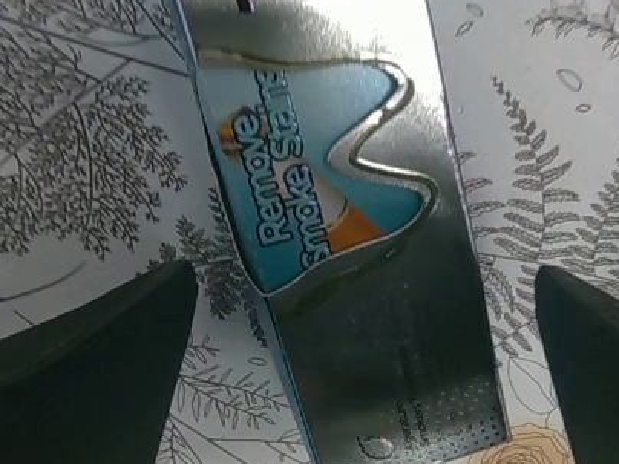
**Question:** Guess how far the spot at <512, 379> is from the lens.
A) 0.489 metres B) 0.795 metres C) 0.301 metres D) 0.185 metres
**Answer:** D) 0.185 metres

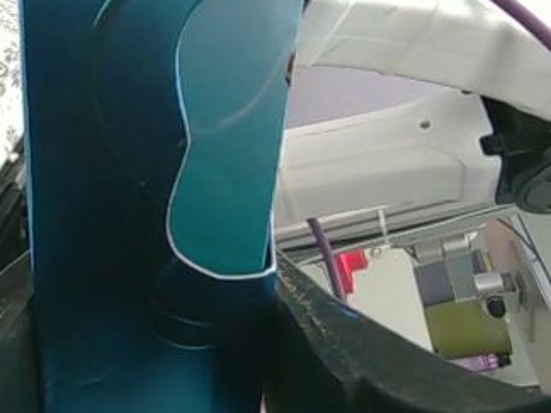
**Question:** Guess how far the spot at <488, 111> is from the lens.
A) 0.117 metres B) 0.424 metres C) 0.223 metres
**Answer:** B) 0.424 metres

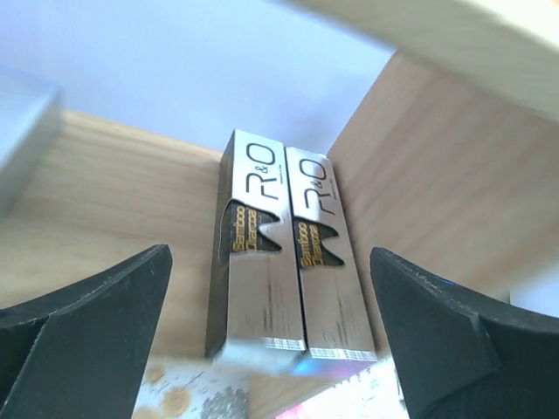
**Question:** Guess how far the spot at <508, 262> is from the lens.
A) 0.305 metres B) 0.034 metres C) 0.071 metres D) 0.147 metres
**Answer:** D) 0.147 metres

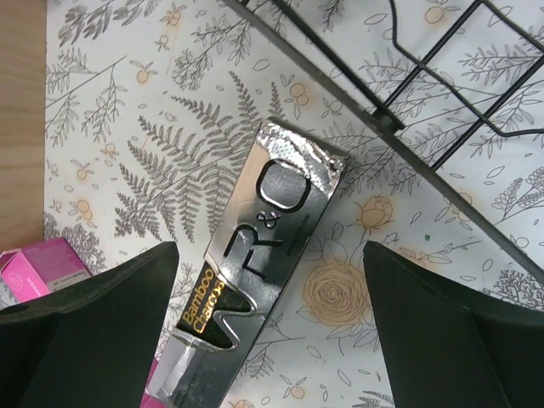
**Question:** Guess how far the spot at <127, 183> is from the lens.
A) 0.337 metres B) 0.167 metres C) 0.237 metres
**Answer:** C) 0.237 metres

